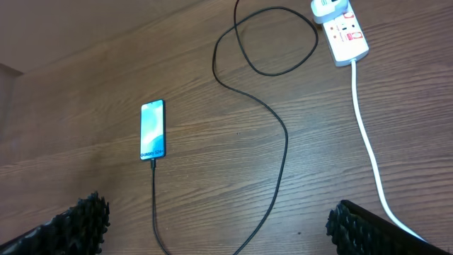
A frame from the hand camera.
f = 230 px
How long do you think the phone is in inches? -> 6.2
Measure how far the white power strip at <348, 45> and the phone at <153, 108> are from each other. [inches] -> 19.3
Depth estimate for the white power strip at <348, 45>, please. [inches] -> 18.3
